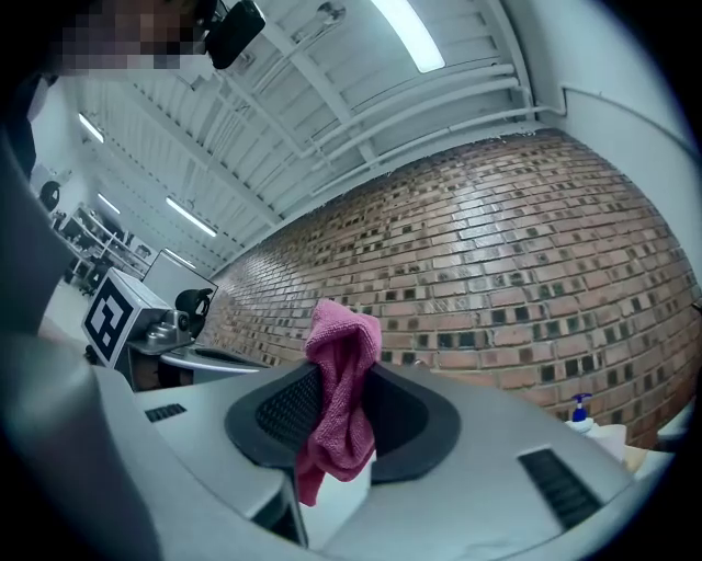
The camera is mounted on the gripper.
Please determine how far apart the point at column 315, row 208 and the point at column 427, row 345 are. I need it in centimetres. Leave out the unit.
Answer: 168.5
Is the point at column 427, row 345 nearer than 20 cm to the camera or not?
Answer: nope
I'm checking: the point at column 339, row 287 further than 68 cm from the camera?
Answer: yep
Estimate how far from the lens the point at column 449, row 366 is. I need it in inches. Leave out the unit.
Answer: 16.4
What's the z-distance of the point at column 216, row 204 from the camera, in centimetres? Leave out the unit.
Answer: 237.5
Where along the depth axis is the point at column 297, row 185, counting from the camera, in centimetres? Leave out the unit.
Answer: 196.8
